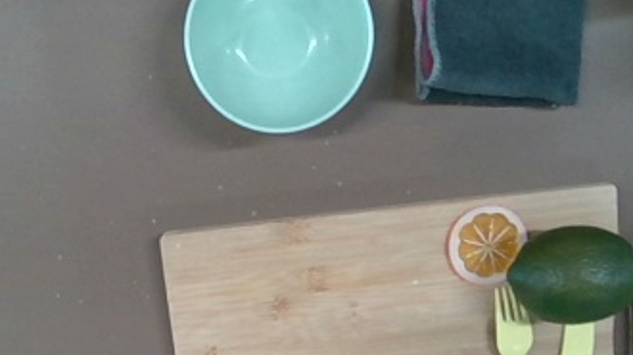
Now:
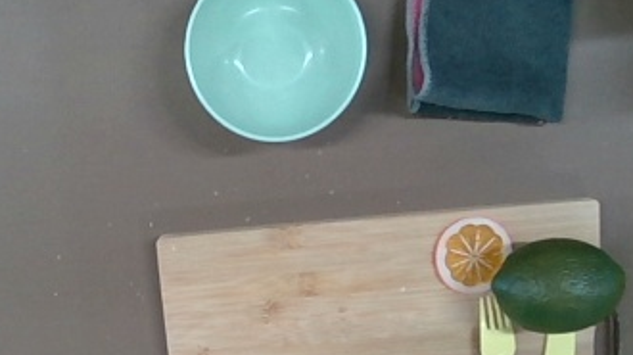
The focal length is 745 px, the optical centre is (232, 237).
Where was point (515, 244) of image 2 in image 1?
[530, 233]
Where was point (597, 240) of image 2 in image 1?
[615, 226]
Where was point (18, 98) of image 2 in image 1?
[13, 95]
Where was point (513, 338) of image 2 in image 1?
[530, 329]
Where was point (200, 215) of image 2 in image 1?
[204, 211]
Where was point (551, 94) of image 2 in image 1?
[565, 77]
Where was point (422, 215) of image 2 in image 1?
[434, 205]
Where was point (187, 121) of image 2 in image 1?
[188, 114]
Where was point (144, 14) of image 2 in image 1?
[141, 4]
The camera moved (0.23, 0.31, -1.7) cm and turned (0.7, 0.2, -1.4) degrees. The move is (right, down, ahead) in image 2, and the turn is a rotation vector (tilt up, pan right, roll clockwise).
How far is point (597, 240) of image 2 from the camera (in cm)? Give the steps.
Match in image 1: (615, 226)
Lens distortion: small
With the camera's turn undone = (615, 226) rotated by (-0.7, -0.2, 1.4) degrees = (612, 244)
Shift in x = 612 - 597 = 15 px
Pixels from centre = 612 - 232 = 380 px
Depth = (focal length * move right - pixels from centre * move ahead) / shift = (745 * 0.23 - 380 * (-1.7)) / 15 = (171.35 - (-646)) / 15 = 817.35 / 15 = 54.5 cm
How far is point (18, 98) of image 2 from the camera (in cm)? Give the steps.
Match in image 1: (13, 95)
Lens distortion: small
With the camera's turn undone = (13, 95) rotated by (-0.7, -0.2, 1.4) degrees = (14, 99)
Shift in x = 14 - 18 = -4 px, too small to triangulate
Estimated depth: about 55.2 cm
